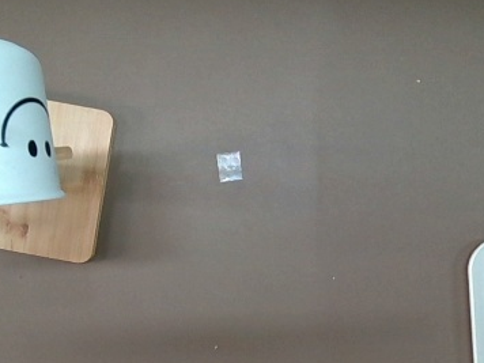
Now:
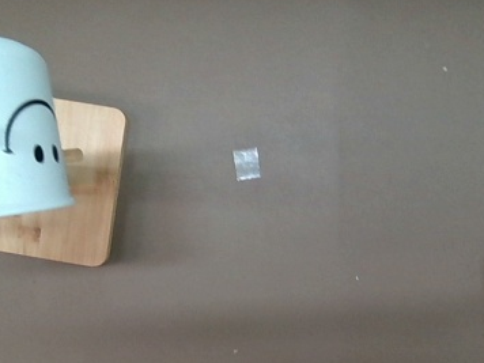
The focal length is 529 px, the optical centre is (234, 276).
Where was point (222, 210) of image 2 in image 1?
[205, 210]
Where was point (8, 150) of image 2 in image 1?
[4, 143]
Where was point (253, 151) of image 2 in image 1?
[236, 155]
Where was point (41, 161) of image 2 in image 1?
[34, 155]
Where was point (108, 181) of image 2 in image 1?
[95, 180]
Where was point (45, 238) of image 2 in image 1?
[32, 235]
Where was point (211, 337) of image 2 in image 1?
[192, 333]
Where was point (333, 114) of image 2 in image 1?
[313, 121]
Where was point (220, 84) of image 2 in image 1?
[205, 90]
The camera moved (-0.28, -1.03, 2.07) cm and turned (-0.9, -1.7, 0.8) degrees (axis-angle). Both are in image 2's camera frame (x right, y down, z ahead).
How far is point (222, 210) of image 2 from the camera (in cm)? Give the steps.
In image 1: (205, 210)
Lens distortion: small
Without the rotation = (205, 210) rotated by (0.9, 1.7, -0.8) degrees = (220, 202)
Shift in y = 202 - 210 = -8 px, too small to triangulate
Estimated depth: about 53.6 cm
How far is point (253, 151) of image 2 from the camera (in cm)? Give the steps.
In image 1: (236, 155)
Lens distortion: small
Without the rotation = (236, 155) rotated by (0.9, 1.7, -0.8) degrees = (250, 146)
Shift in y = 146 - 151 = -5 px, too small to triangulate
Estimated depth: about 52.9 cm
